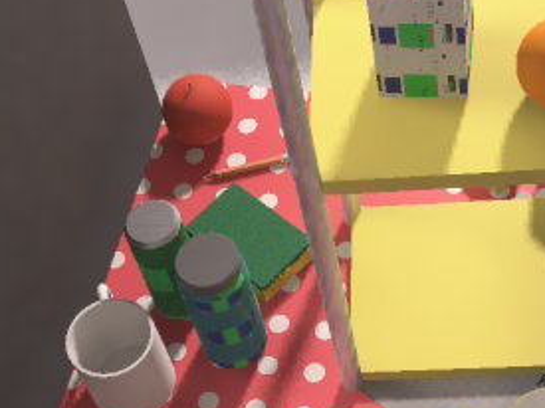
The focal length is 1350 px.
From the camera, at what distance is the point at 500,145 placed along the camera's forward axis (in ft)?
3.170

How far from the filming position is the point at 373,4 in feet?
3.037

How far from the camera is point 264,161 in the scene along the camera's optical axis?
1.378 m

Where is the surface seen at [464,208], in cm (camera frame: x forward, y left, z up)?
(129.7, -18.6, -0.5)

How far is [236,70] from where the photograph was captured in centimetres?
241.2

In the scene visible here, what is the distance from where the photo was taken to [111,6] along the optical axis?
137.1 cm

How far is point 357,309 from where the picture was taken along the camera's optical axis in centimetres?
125.1

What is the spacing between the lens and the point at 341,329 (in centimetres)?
113.1

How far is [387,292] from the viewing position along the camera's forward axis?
1257 mm

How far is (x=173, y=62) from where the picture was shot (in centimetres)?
244.5
